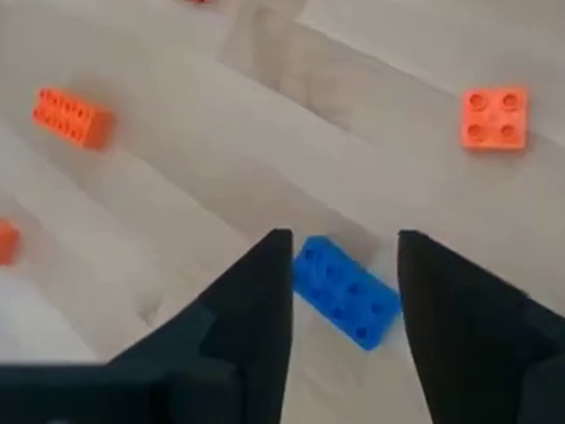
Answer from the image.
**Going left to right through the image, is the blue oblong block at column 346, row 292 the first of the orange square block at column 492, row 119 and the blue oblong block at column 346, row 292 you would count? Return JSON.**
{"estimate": "yes"}

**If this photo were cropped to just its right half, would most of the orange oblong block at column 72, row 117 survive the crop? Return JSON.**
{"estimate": "no"}

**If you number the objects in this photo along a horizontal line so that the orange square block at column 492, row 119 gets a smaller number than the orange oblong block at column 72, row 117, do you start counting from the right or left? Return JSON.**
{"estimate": "right"}

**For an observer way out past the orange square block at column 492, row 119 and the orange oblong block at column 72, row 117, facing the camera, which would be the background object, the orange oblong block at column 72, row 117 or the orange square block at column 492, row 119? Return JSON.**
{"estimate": "the orange square block"}

